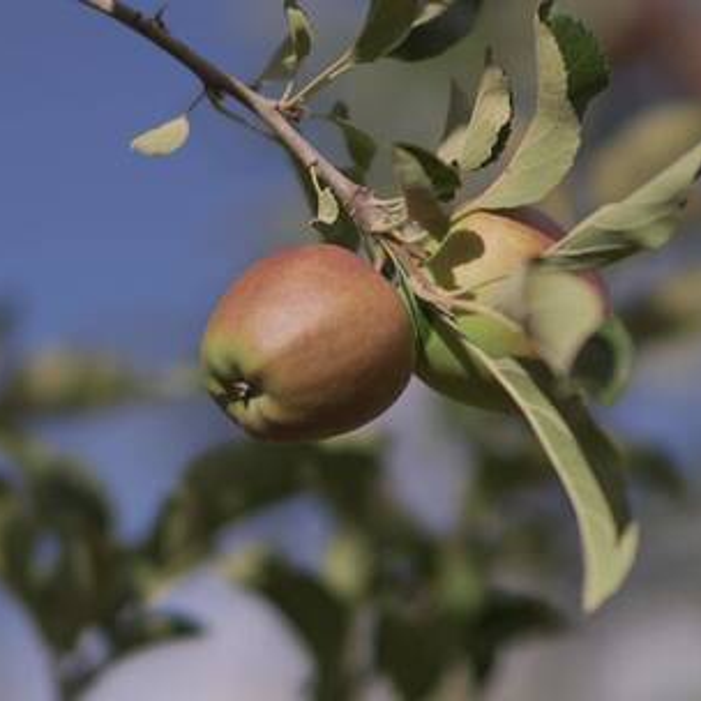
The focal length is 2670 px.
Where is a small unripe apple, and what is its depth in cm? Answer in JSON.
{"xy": [307, 347], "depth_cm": 79.1}
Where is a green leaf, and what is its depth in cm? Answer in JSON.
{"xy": [577, 483], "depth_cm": 73.7}
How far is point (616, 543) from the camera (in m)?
0.71
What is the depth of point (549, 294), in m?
0.71
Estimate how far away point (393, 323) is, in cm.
78.0
